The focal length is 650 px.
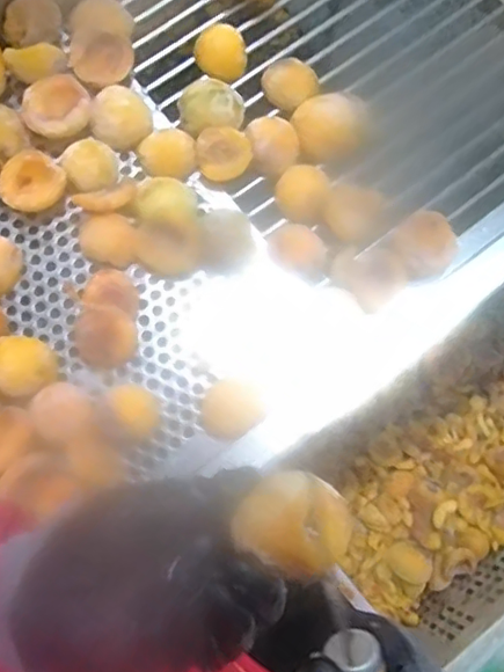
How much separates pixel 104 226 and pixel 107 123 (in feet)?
0.335

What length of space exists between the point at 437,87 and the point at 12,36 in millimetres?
425

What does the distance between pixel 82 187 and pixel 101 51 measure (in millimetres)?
138

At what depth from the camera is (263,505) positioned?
11.28 inches

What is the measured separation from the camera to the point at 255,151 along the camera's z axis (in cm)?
62.6

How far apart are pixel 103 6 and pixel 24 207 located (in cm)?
20.9

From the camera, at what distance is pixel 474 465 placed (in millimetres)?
1042

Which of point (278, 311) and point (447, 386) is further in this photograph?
point (447, 386)

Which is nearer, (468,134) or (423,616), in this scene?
(468,134)

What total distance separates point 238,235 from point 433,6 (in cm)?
34.6

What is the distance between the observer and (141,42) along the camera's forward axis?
0.686m

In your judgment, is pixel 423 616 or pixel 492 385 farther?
pixel 492 385

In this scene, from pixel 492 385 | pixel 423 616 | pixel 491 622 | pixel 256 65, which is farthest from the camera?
pixel 492 385

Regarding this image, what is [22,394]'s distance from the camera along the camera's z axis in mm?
552

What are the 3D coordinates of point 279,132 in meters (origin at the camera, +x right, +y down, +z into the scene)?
(0.026, -0.192, 0.627)

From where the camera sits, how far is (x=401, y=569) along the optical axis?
99.8cm

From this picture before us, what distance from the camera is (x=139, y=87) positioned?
0.668m

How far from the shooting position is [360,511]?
40.38 inches

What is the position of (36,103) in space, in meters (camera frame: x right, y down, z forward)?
(-0.203, -0.218, 0.619)

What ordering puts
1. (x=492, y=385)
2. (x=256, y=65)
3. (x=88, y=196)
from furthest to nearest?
(x=492, y=385) → (x=256, y=65) → (x=88, y=196)

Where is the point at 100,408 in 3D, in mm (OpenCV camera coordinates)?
(-132, 63, 558)

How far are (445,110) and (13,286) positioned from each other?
462mm

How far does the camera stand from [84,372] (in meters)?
0.582
